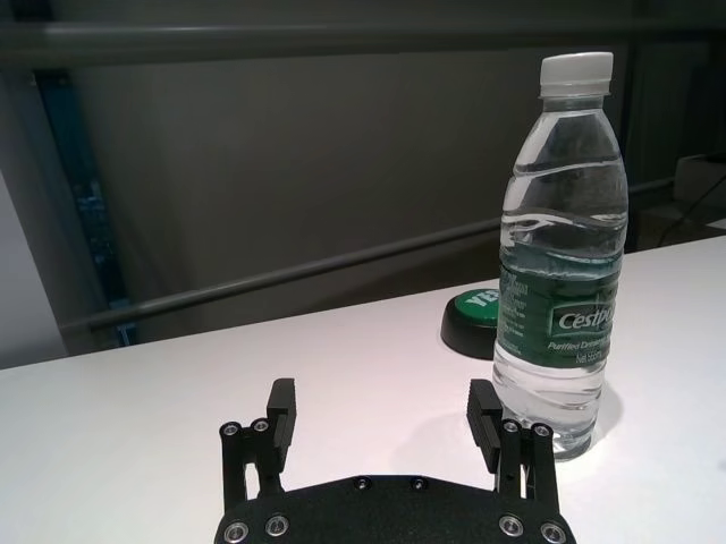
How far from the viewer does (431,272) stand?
3.467ft

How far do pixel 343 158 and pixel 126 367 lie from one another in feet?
1.972

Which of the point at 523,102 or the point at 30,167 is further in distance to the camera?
the point at 523,102

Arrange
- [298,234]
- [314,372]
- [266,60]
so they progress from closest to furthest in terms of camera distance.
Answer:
[314,372], [266,60], [298,234]

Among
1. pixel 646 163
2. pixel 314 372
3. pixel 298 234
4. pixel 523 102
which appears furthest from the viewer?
pixel 646 163

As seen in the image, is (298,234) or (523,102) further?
(523,102)

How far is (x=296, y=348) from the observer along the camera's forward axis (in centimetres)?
42.4

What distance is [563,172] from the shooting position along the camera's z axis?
219 millimetres

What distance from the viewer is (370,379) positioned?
368mm

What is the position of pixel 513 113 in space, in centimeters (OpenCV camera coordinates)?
(34.9, -35.7, 100.3)

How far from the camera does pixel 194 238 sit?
0.836 metres

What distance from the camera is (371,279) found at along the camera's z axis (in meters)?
1.004

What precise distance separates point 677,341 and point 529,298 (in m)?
0.234

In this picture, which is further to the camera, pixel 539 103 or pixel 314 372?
pixel 539 103

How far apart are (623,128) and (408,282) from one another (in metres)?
0.642

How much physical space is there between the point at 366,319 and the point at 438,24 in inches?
21.23

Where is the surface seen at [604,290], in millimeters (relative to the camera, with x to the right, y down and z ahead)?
(130, 10, 235)

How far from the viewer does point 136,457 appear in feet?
0.994

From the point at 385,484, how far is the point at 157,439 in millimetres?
270

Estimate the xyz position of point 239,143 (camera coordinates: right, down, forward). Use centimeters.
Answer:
(-21.8, -23.4, 80.9)

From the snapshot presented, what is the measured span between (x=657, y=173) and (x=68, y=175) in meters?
1.330

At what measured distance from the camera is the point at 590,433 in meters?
0.278

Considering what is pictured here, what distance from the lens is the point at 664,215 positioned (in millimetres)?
952
